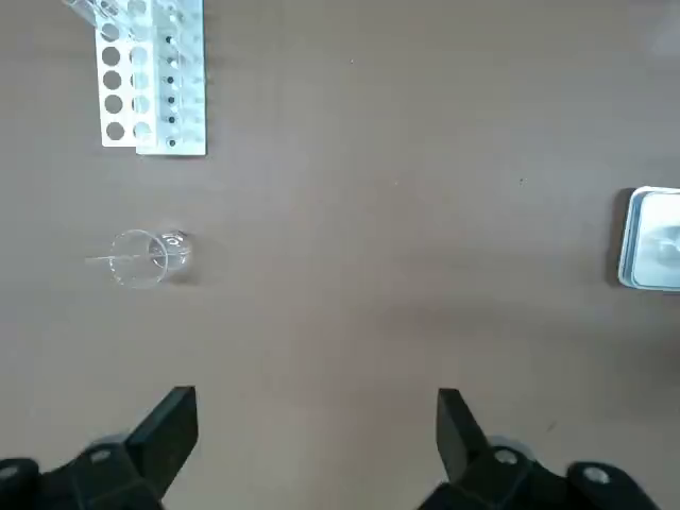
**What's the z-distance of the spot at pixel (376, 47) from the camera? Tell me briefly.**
Around 23.2 inches.

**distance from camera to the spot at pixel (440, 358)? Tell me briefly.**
25.5 inches from the camera.

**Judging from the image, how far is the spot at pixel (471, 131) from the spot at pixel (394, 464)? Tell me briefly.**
About 21.2 inches.

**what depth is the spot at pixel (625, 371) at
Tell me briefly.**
Close to 25.5 inches.

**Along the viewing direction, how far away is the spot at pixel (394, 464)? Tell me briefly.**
That's 26.4 inches.

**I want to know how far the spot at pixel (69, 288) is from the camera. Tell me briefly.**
I'd estimate 25.1 inches.

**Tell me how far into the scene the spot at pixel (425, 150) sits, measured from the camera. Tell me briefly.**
Looks like 23.9 inches.

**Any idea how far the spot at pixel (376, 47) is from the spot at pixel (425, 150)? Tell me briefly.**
Just about 6.4 inches.

